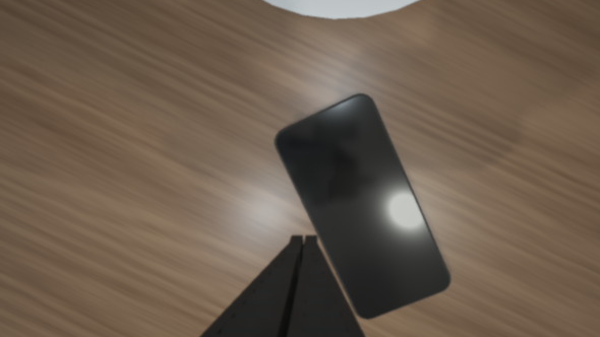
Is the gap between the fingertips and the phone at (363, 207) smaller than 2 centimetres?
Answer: no
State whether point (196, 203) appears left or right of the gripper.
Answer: The answer is left.
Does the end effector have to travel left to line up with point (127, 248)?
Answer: yes
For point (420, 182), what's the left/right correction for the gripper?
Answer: My estimate is 3.1 inches to the right.
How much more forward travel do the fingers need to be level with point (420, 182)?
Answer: 1.9 inches from the fingertips.
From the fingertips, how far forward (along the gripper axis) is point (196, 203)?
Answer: 2.3 inches in the pointing direction.
